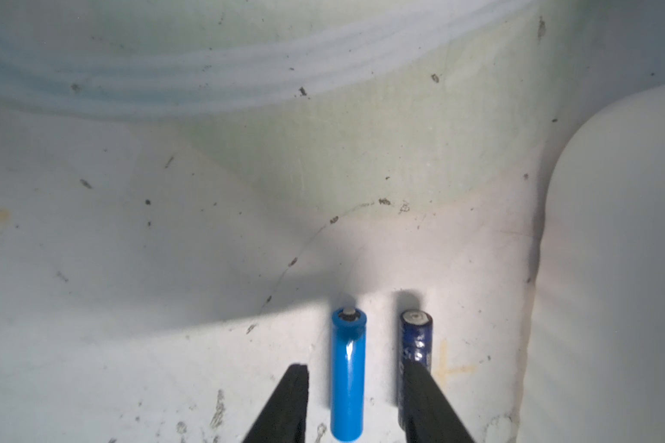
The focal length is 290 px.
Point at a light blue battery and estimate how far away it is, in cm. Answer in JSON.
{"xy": [348, 318], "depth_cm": 11.3}
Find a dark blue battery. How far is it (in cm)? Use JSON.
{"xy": [414, 319], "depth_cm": 11.6}
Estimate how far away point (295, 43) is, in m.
0.100
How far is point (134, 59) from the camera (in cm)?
9.3
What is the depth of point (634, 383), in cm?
8.0
